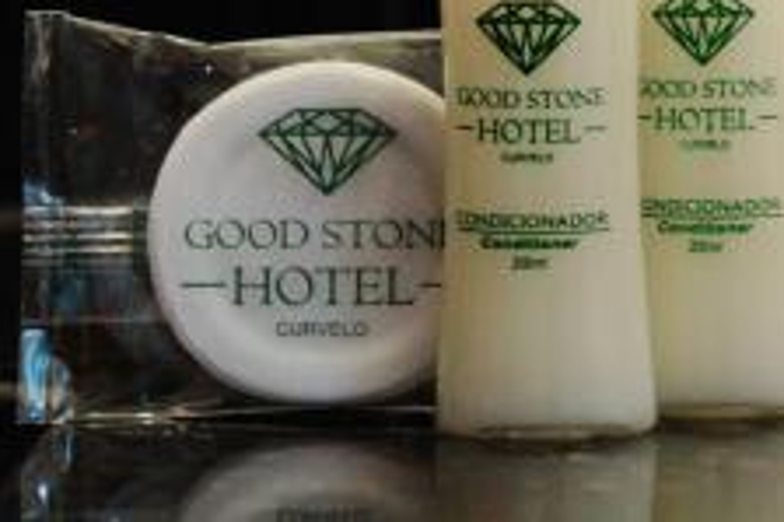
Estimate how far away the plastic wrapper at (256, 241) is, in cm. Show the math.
Endpoints: (22, 215), (443, 215)
Actual size ~ 5.1 cm
Size in pixels = 443 - 22 = 421 px
Focal length ~ 3830 px
Distance = focal length * actual size / size in pixels = 3830 * 5.1 / 421 = 46.4 cm
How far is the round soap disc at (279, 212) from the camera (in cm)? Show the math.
Endpoints: (298, 62), (298, 404)
Actual size ~ 4.1 cm
Size in pixels = 404 - 62 = 342 px
Distance = focal length * actual size / size in pixels = 3830 * 4.1 / 342 = 45.9 cm
